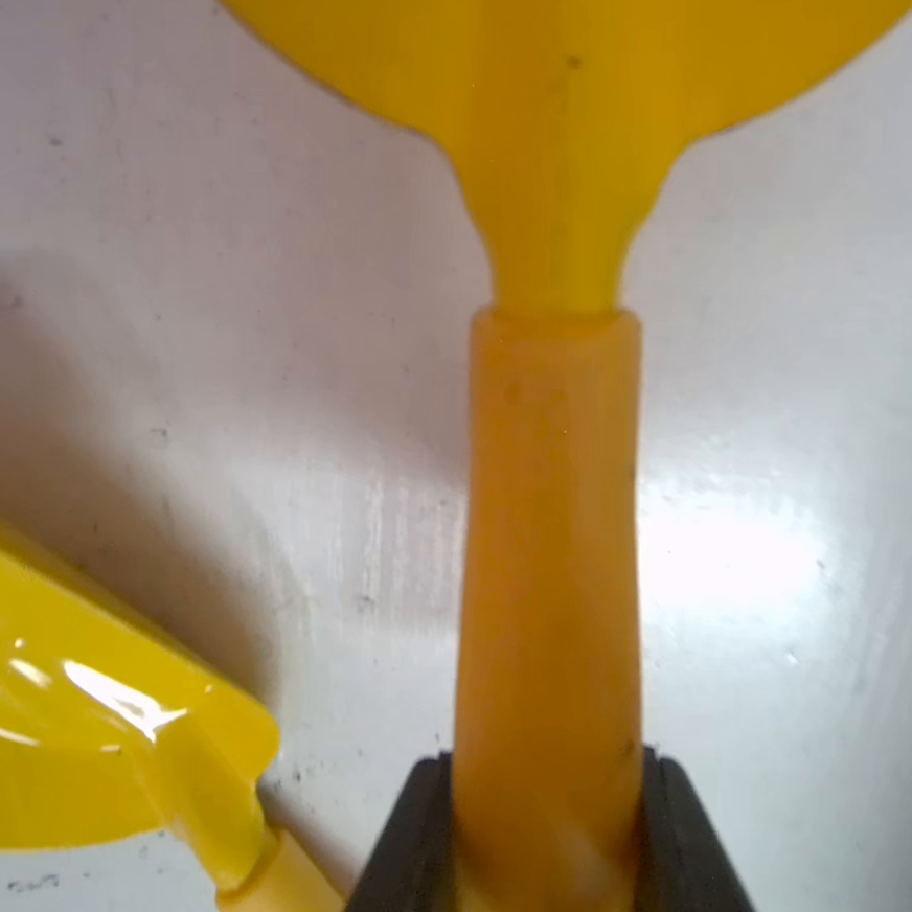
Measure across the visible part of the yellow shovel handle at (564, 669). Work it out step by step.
Physical size ≈ 1.9 cm
Edge pixels: (459, 669), (638, 669)
Size in pixels = 638 - 459 = 179 px
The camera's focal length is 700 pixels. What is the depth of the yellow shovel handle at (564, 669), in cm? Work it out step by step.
Distance from the camera = focal length · physical size / size in pixels = 700 · 1.9 / 179 = 7.4 cm
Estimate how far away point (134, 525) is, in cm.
12.5
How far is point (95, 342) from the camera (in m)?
0.111
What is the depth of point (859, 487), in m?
0.126
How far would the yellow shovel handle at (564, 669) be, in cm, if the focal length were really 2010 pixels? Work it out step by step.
Distance from the camera = focal length · physical size / size in pixels = 2010 · 1.9 / 179 = 21.3 cm
